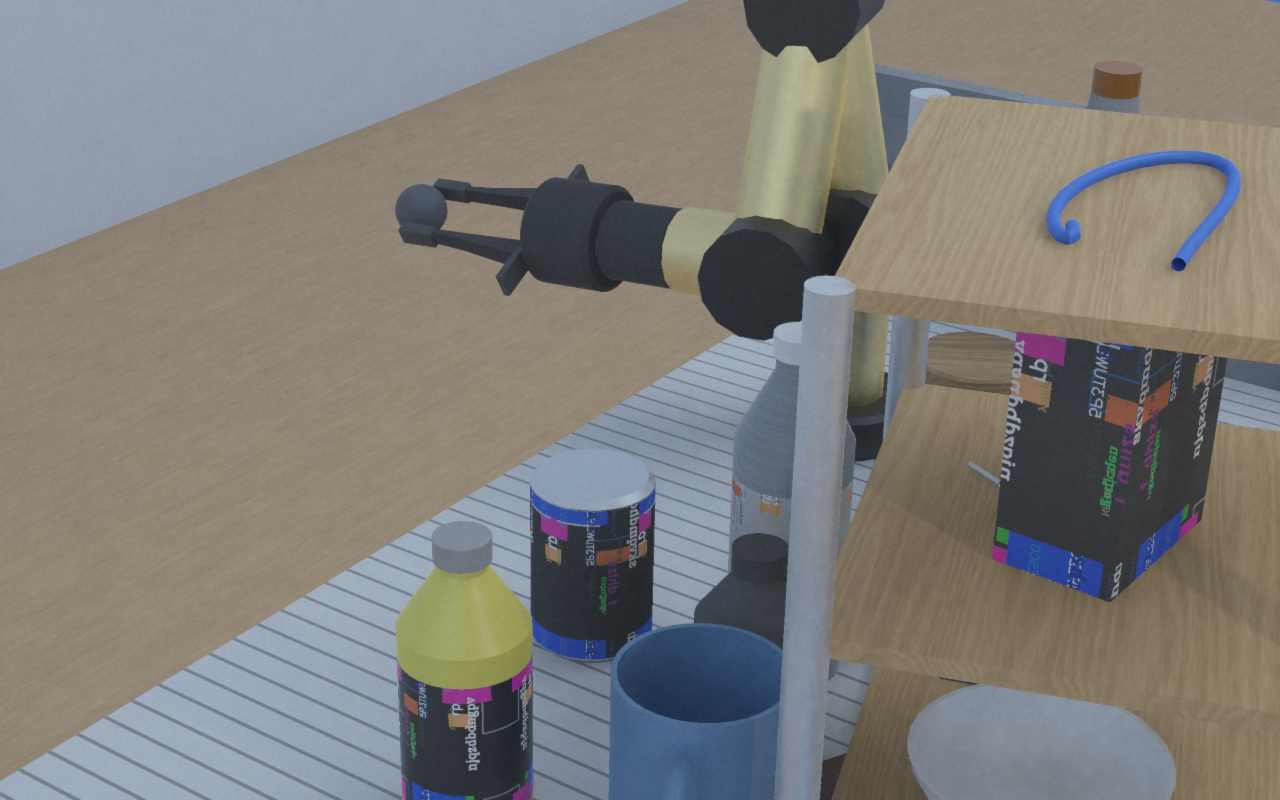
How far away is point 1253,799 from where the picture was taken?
3.516 feet

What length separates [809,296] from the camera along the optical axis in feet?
2.68

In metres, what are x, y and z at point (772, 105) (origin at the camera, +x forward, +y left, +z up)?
(1.334, -0.088, 0.196)

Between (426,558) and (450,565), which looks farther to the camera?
(426,558)

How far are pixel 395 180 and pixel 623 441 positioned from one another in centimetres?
260.1

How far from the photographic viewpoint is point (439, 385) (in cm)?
312.5

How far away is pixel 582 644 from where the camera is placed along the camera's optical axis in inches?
46.72

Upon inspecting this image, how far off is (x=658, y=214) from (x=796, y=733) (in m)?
0.56

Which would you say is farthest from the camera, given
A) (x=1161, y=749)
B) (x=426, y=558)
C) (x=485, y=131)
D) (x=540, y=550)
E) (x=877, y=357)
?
(x=485, y=131)

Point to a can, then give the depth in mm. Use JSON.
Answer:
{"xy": [591, 553], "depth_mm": 1159}

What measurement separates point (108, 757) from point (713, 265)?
1.648ft

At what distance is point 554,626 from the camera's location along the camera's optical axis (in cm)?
118.9

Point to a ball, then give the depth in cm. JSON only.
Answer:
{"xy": [421, 206], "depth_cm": 150.5}

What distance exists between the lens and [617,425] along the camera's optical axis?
1.48 meters

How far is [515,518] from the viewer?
1.35m

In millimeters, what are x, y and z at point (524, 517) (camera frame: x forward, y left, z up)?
(1356, 78, -79)

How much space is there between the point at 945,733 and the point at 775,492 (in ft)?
0.53

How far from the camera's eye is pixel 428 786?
3.357ft
